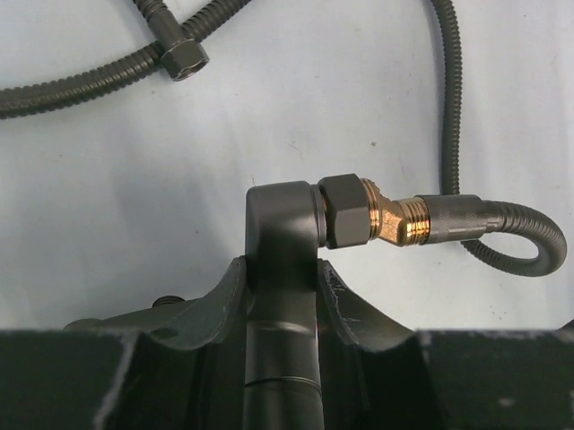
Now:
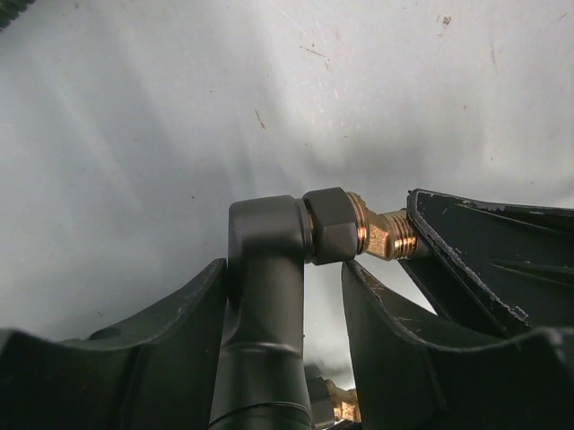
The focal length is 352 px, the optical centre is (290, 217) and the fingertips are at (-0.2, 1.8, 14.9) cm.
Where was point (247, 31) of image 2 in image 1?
[251, 127]
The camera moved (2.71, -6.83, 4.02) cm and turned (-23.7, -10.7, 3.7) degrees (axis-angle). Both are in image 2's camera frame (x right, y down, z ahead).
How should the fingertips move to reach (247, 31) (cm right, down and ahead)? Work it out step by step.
Same point in image 1: (251, 127)
Lens distortion: small
Without the rotation = (251, 127) rotated by (23.7, 10.7, -3.7) degrees = (304, -56)
Disparity in y = -56 - 31 = -87 px
Pixels from centre = -56 - 217 = -273 px
Depth = (focal length * move down - pixels from centre * move ahead) / disparity = (352 * (-6.83) - (-273) * 4.02) / (-87) = (-2404.16 - (-1097.46)) / (-87) = -1306.7 / (-87) = 15.0 cm
Right of the camera = (x - centre x) * depth / focal length = (247 - 290) * 15.0 / 352 = -1.8 cm
Down from the camera = (y - centre y) * depth / focal length = (31 - 217) * 15.0 / 352 = -7.9 cm
Offset = (right, down, depth) - fingertips = (-1.8, -7.9, 15.0) - (-0.2, 1.8, 14.9) = (-1.6, -9.7, 0.1) cm
Would the fingertips close on that exact spot? no
